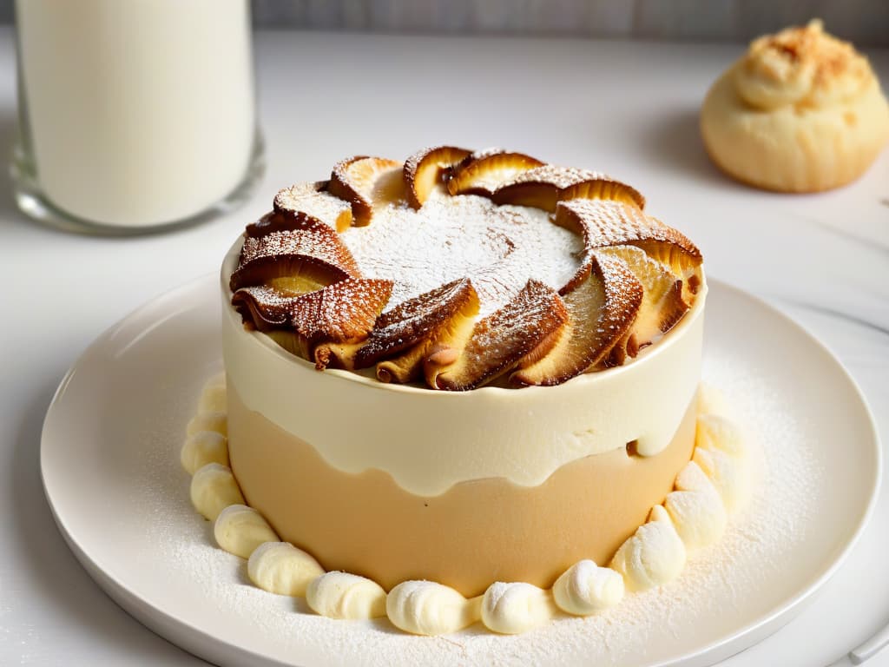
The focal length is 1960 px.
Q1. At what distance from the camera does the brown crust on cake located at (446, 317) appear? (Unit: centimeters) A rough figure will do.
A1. 56cm

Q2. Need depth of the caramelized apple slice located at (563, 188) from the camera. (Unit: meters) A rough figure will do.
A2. 0.63m

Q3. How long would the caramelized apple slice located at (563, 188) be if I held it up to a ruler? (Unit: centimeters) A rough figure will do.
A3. 5cm

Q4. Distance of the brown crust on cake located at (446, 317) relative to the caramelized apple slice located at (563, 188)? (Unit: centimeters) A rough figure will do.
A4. 9cm

